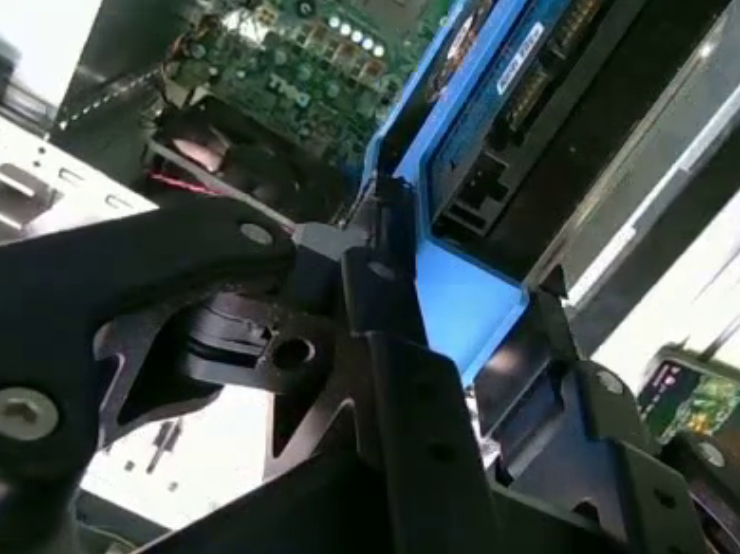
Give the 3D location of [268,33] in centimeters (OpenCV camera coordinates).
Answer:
(-5.9, -14.3, 45.1)

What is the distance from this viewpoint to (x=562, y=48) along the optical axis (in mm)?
132

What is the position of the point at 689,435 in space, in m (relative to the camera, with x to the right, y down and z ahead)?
(0.053, 0.026, 0.120)

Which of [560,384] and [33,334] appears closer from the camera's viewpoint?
[33,334]

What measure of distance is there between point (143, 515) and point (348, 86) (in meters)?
0.425

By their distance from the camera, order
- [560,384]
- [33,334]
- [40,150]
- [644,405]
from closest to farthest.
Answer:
[33,334] < [560,384] < [40,150] < [644,405]

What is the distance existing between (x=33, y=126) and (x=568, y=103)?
27.1cm

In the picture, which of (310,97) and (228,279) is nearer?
(228,279)

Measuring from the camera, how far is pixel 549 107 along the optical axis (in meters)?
0.135

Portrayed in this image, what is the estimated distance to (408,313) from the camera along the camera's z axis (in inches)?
4.19

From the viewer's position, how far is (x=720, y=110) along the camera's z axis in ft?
0.968

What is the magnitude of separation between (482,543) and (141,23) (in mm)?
366

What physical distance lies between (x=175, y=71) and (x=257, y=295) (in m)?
0.393

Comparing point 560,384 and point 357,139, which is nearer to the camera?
point 560,384

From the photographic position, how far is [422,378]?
91mm

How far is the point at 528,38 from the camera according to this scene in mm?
136

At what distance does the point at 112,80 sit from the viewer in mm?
387

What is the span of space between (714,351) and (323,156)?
1.031ft

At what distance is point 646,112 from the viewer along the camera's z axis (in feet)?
0.436

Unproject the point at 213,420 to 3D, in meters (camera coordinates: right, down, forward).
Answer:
(-0.124, 0.115, 0.602)

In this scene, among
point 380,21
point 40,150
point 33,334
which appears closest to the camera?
point 33,334

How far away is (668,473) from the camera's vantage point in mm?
98

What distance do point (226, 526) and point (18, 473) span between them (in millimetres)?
19
